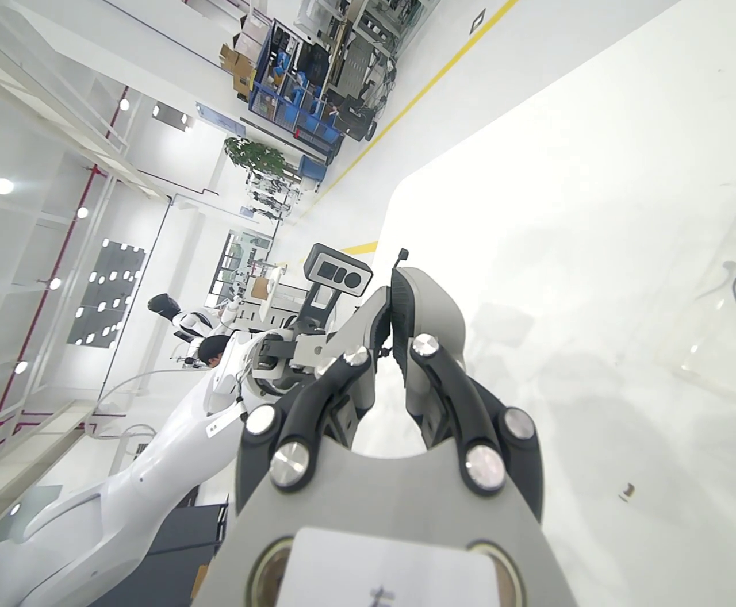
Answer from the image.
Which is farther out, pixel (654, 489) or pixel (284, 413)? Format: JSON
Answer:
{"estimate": "pixel (654, 489)"}
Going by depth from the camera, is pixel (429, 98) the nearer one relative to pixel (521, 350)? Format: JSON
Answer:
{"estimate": false}
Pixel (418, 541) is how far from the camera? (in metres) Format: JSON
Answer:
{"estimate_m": 0.046}
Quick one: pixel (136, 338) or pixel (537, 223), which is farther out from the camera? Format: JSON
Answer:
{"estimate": "pixel (136, 338)"}
